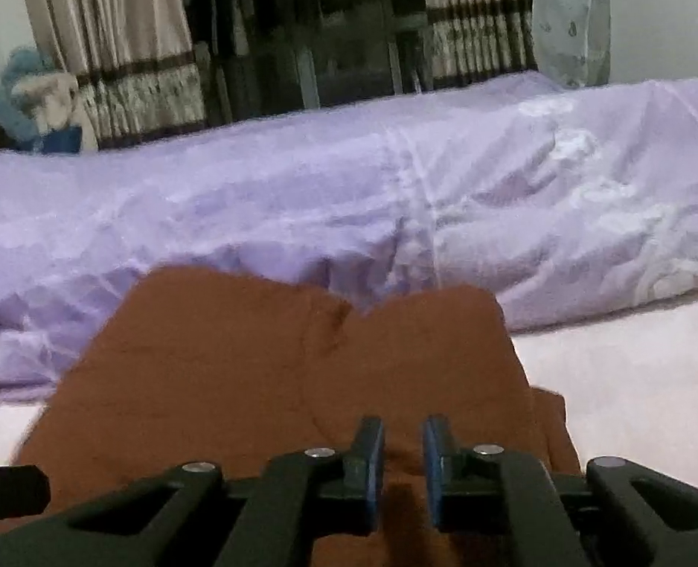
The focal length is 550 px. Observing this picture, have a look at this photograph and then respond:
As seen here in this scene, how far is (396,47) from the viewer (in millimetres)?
3315

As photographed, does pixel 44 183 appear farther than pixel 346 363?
Yes

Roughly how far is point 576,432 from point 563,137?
1.400 feet

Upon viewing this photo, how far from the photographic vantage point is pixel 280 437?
20.8cm

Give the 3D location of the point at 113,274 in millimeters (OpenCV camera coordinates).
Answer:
(-245, -9, 537)

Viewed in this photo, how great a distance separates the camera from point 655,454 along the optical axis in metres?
0.272

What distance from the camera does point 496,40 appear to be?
2.206 meters

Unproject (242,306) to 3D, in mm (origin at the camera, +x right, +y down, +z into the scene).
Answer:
(-62, 13, 314)

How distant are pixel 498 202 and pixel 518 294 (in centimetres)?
15.9

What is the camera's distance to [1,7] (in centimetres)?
224.4

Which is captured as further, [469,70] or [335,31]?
[335,31]

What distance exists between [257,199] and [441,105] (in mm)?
1002

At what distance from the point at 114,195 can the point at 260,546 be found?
2.712 feet

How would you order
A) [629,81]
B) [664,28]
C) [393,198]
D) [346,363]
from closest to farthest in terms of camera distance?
[346,363] → [393,198] → [664,28] → [629,81]

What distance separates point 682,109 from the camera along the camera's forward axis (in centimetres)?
62.5

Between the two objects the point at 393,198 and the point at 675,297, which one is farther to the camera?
the point at 393,198

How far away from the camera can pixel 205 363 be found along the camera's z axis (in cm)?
25.3

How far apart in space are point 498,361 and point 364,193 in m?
0.405

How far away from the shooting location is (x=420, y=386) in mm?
222

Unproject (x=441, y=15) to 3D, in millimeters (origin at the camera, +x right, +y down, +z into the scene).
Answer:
(381, -1176, 2188)

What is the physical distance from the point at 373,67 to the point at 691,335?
131.65 inches

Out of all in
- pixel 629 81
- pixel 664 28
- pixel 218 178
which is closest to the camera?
pixel 218 178

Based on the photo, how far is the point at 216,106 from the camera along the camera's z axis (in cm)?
255.7
